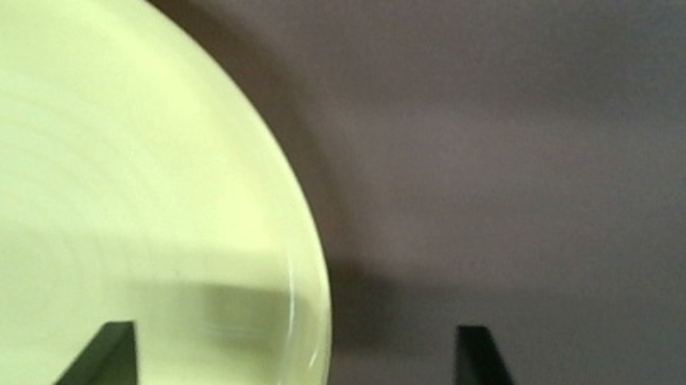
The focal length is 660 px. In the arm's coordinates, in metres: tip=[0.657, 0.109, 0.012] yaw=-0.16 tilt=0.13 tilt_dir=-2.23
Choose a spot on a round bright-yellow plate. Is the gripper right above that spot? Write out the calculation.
Round bright-yellow plate: at (33, 167)
Spot straight below the gripper: (303, 348)
Offset right in the image ≈ -0.067 m
Offset up in the image ≈ 0.046 m
Image right, in the arm's axes = (cos(yaw), sin(yaw)) = (cos(-0.16), sin(-0.16)) = (0.987, -0.159)
Image up, in the arm's axes = (-sin(yaw), cos(yaw)) = (0.159, 0.987)
Move = offset right * image right + offset up * image up = -0.067 * (0.987, -0.159) + 0.046 * (0.159, 0.987) = (-0.059, 0.056) m
New position = tip + move = (0.657, 0.109) + (-0.059, 0.056) = (0.598, 0.165) m
Distance to move = sqrt((-0.059)^2 + 0.056^2) = 0.081 m
Lined up (within 0.02 m)? 0.081 >= 0.02, so no
